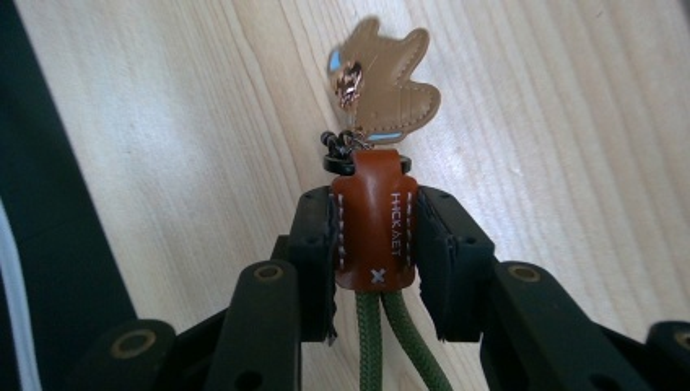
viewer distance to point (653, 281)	14.5 centimeters
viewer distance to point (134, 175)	15.3 centimeters
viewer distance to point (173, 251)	15.4 centimeters
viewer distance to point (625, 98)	14.2 centimeters
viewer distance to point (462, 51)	14.5 centimeters
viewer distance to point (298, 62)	14.8 centimeters
